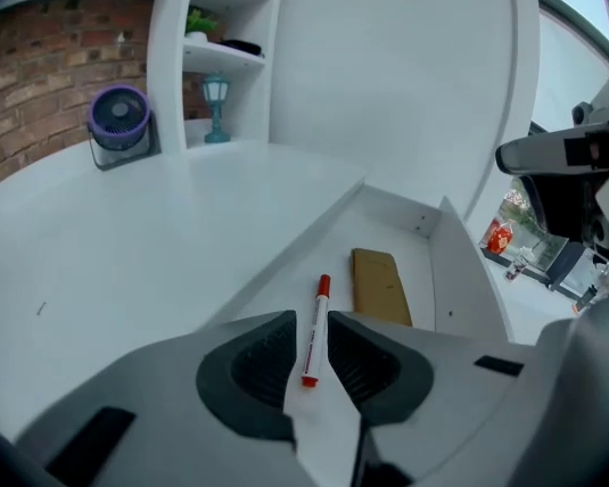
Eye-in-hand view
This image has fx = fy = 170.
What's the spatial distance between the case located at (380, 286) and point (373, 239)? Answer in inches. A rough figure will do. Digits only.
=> 6
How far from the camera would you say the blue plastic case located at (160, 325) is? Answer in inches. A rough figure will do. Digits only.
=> Blue plastic case not found.
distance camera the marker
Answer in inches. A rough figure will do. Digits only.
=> 7
